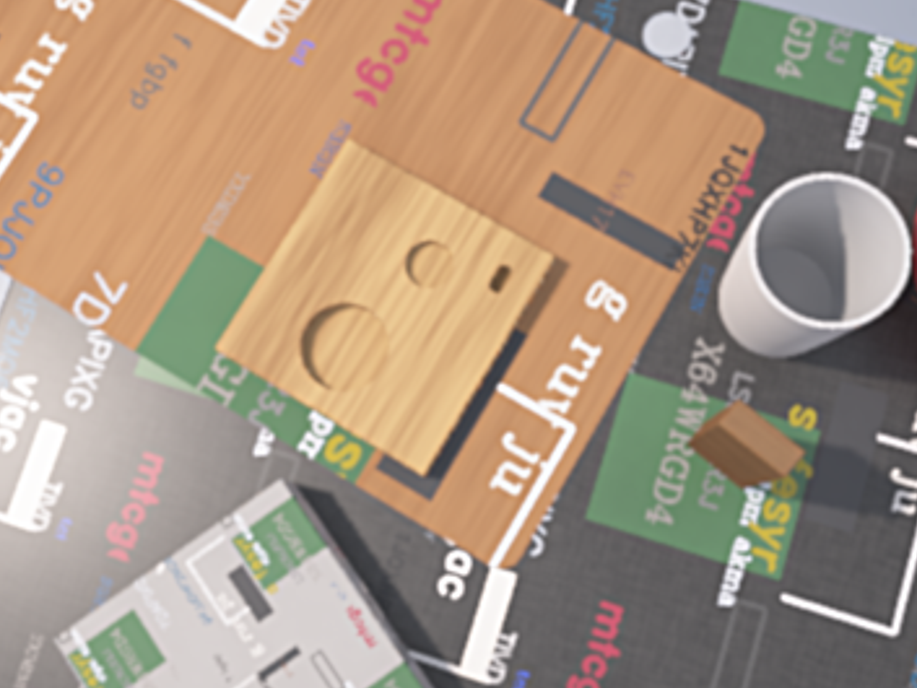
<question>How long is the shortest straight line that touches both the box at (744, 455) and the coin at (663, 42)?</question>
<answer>~19 cm.</answer>
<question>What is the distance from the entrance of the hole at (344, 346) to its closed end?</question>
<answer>~1 cm.</answer>
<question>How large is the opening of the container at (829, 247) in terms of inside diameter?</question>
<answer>~6 cm.</answer>
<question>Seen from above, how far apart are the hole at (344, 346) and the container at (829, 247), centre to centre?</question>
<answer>~21 cm.</answer>
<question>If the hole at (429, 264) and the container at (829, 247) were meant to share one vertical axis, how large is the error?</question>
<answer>~17 cm.</answer>
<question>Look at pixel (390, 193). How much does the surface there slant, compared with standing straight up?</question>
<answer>~90°.</answer>
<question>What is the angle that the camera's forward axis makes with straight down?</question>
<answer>~10°.</answer>
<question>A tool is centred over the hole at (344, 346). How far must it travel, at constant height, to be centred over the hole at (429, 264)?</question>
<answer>~6 cm.</answer>
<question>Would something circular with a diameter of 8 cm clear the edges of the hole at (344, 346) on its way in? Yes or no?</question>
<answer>No.</answer>
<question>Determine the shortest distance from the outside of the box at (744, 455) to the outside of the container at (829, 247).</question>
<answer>~4 cm.</answer>
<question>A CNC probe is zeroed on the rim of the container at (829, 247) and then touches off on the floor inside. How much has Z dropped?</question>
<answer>~10 cm.</answer>
